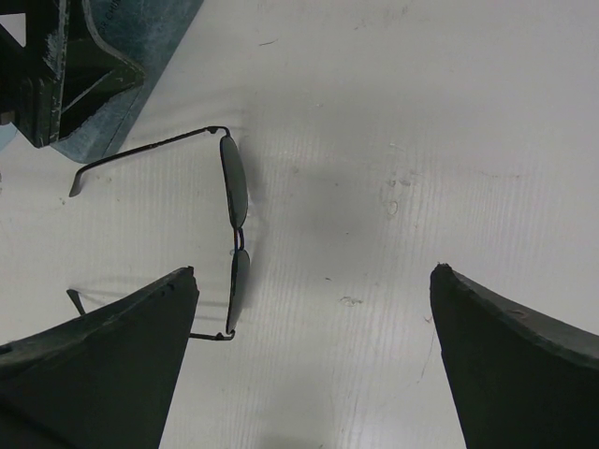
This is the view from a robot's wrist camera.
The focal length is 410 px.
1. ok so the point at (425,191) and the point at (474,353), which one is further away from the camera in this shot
The point at (425,191)
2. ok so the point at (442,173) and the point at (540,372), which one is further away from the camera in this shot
The point at (442,173)
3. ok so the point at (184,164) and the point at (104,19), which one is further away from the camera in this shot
The point at (184,164)
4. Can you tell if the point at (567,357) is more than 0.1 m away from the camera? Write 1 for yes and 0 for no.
0
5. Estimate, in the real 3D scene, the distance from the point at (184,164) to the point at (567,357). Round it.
About 0.28 m
